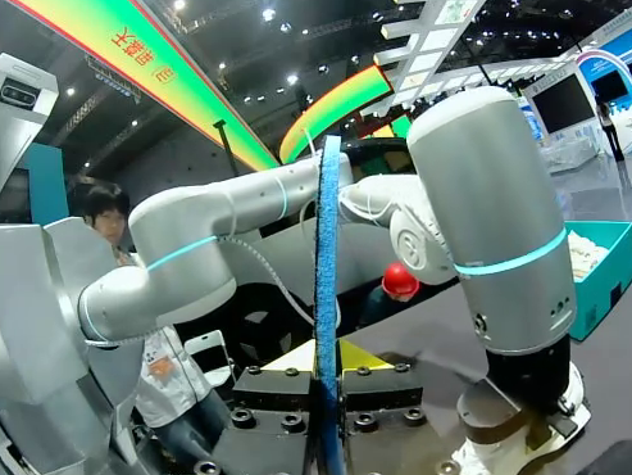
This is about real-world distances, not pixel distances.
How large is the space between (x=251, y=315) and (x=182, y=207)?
2.502 metres

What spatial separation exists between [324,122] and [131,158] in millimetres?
5185

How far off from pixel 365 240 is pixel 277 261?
0.877 m

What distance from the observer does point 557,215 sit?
12.6cm

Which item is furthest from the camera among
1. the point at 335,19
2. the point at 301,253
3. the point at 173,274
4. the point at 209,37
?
the point at 335,19

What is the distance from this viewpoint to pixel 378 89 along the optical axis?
6.011 metres

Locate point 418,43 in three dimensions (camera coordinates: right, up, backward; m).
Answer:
(2.667, 5.197, -5.487)

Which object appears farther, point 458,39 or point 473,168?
point 458,39

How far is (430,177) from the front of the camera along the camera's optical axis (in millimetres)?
172

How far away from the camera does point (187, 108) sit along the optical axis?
502.0 centimetres

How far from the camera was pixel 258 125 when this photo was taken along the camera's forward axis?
6.889 metres

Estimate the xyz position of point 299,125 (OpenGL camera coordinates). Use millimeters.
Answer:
(-417, 2733, -6220)

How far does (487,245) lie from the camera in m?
0.146

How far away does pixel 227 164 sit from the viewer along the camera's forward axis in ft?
20.698

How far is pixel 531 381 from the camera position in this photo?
145mm

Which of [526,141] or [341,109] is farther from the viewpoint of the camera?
[341,109]

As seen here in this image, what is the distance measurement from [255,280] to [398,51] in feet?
22.920

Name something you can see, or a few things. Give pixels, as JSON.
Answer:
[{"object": "insole", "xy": [328, 267]}, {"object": "shoe", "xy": [490, 467]}]
